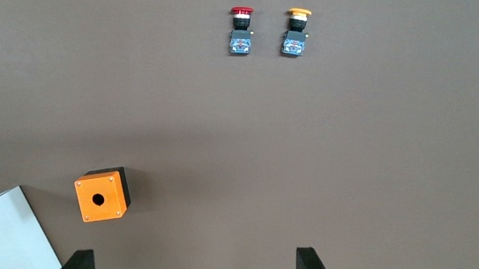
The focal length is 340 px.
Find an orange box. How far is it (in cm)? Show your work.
Pixel: (101, 190)
Edge pixels: (98, 171), (107, 219)
Apparent size = √((107 - 98)² + (219 - 171)²) = 49 px
Actual size ≈ 8.8 cm
Distance from the camera = focal length · actual size / apparent size = 340 · 8.8 / 49 = 61.1 cm
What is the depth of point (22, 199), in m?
0.652
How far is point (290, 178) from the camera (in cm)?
65.7
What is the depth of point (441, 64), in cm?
61.5
